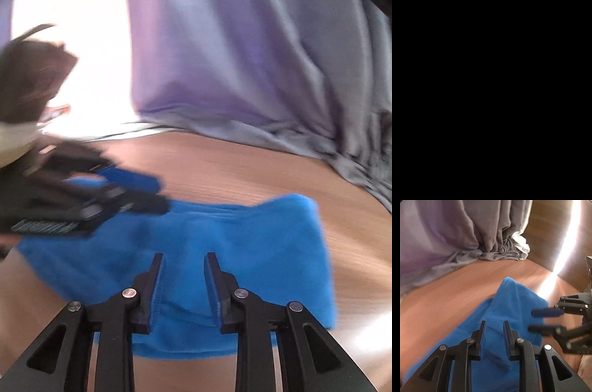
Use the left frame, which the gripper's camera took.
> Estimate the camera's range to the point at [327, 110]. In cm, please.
About 28 cm.
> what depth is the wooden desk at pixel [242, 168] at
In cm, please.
About 33 cm.
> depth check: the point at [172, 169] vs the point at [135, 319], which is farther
The point at [172, 169].
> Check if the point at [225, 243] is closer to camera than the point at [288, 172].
Yes.
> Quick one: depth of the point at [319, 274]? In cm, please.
About 13 cm.
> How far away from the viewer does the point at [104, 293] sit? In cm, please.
About 14 cm.
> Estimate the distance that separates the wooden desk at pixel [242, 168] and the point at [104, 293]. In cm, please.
About 29 cm.
